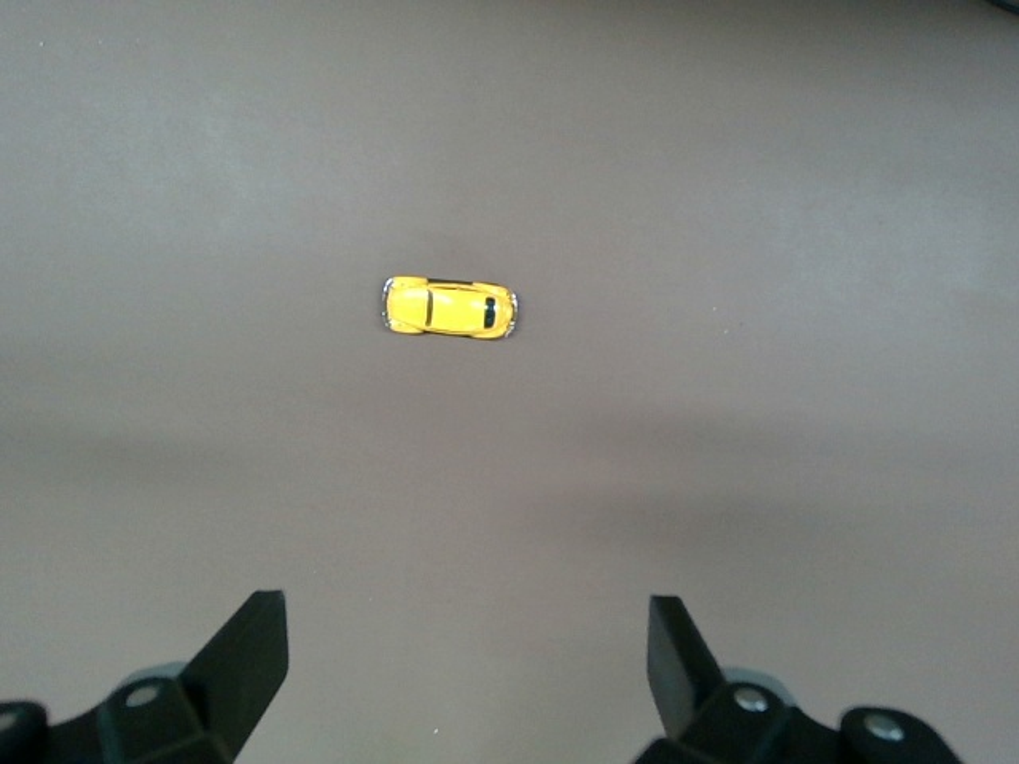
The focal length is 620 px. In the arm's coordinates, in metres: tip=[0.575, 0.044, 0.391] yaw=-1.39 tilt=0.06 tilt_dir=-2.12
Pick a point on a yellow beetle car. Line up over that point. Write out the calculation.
Yellow beetle car: at (419, 306)
Where the gripper would land: (478, 385)
Error right in the picture ~ -0.046 m
Error up in the picture ~ 0.071 m
Picture right, in the arm's axes = (cos(yaw), sin(yaw)) = (cos(-1.39), sin(-1.39)) = (0.180, -0.984)
Picture up, in the arm's axes = (-sin(yaw), cos(yaw)) = (0.984, 0.180)
Move = error right * picture right + error up * picture up = -0.046 * (0.180, -0.984) + 0.071 * (0.984, 0.180) = (0.062, 0.058) m
Target = tip + move = (0.575, 0.044) + (0.062, 0.058) = (0.637, 0.102) m
Distance to move = sqrt(0.062**2 + 0.058**2) = 0.085 m
Already lined up (within 0.02 m)? 0.085 >= 0.02, so no
